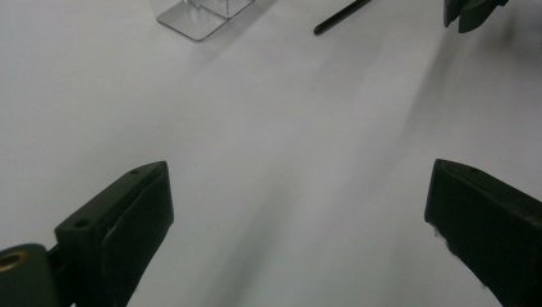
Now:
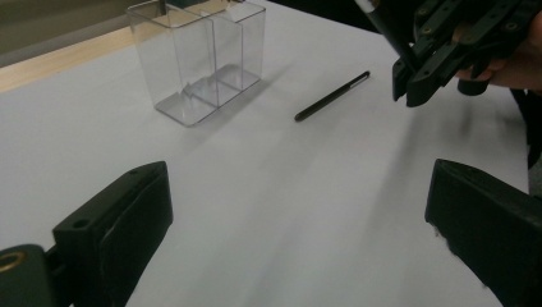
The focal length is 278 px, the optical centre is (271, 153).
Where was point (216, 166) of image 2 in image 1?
[231, 86]
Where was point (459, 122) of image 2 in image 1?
[501, 34]
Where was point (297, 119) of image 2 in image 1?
[316, 32]
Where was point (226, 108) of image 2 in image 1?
[238, 19]
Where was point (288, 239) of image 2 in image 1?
[310, 160]
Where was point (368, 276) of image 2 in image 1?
[391, 195]
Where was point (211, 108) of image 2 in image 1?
[221, 20]
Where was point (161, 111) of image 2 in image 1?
[165, 25]
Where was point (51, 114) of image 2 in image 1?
[43, 29]
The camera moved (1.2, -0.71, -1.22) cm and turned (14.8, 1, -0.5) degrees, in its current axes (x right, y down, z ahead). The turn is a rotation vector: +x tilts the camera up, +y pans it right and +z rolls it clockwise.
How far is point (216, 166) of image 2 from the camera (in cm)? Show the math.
Same point in image 1: (231, 86)
Lens distortion: small
With the camera's turn undone = (231, 86) rotated by (-14.8, -1, 0.5) degrees = (227, 159)
Disparity in x = 227 − 216 = 11 px
Pixels from centre = 227 − 271 = -44 px
Depth = (focal length × move right − pixels from centre × move ahead) / disparity = (278 × 1.2 − (-44) × (-1.22)) / 11 = (333.6 − 53.68) / 11 = 279.92 / 11 = 25.4 cm
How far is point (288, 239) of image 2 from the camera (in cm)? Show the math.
Same point in image 1: (310, 160)
Lens distortion: small
With the camera's turn undone = (310, 160) rotated by (-14.8, -1, 0.5) degrees = (306, 234)
Disparity in x = 306 − 288 = 18 px
Pixels from centre = 306 − 271 = 35 px
Depth = (focal length × move right − pixels from centre × move ahead) / disparity = (278 × 1.2 − 35 × (-1.22)) / 18 = (333.6 − (-42.7)) / 18 = 376.3 / 18 = 20.9 cm
